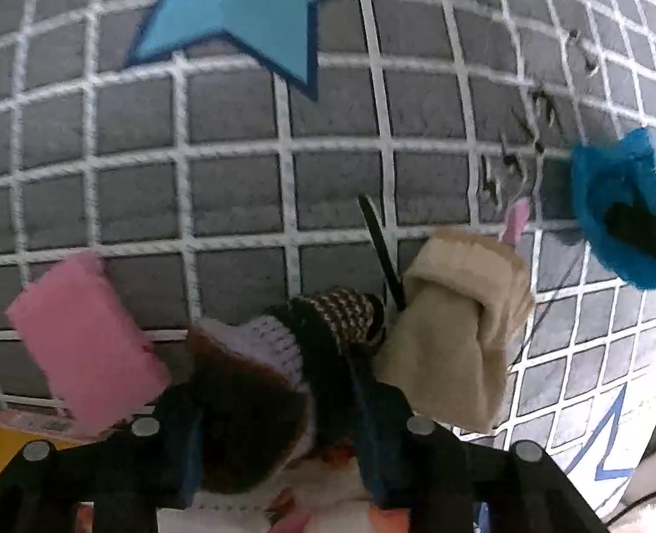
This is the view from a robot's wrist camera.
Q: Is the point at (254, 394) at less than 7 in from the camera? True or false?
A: true
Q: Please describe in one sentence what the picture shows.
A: The picture shows a close view from above a black gripper near several bundled fabric items in pink, tan, blue and mixed dark colours, resting on a grey surface with white grid lines.
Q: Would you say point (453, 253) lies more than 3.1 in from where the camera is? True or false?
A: true
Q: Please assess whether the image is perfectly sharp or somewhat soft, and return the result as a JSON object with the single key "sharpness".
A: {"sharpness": "somewhat soft"}
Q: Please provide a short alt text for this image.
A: A black gripper is positioned around bundled fabric items on a grey surface with a white grid.
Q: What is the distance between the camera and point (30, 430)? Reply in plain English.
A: It's roughly 5.0 in from the lens.
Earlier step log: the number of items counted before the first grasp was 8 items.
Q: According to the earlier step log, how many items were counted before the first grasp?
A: 8 items
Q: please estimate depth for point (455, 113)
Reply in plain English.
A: About 6.2 in from the camera.
